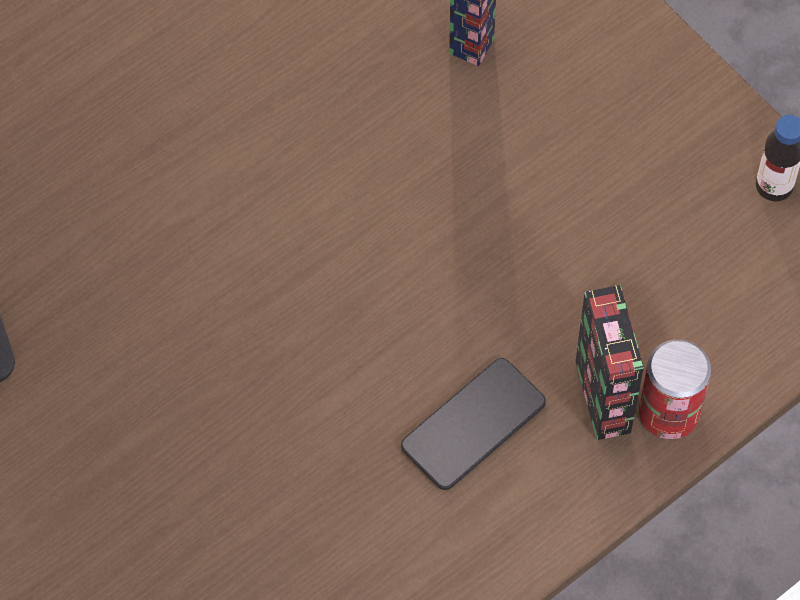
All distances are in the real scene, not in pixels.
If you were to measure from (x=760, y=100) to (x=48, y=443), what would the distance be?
0.896 m

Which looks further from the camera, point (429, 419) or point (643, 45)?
point (643, 45)

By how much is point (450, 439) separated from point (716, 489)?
86.9cm

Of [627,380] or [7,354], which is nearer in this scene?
[627,380]

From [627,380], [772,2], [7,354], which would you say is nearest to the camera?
[627,380]

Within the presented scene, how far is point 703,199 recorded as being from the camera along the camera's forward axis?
9.121ft

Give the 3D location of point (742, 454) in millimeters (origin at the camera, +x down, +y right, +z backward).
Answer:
(215, 477, -3442)

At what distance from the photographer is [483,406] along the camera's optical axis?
8.744 feet

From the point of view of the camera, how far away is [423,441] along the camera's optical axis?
8.689 ft

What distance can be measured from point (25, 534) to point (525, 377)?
22.07 inches

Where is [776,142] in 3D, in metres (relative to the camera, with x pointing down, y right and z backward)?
(-0.171, 0.408, -2.683)

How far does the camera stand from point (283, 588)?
2.588 metres

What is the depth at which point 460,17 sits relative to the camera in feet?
9.129

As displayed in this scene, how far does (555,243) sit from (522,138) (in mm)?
138

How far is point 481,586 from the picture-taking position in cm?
258.6

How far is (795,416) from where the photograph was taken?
11.371ft

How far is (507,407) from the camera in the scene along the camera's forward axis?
104.90 inches
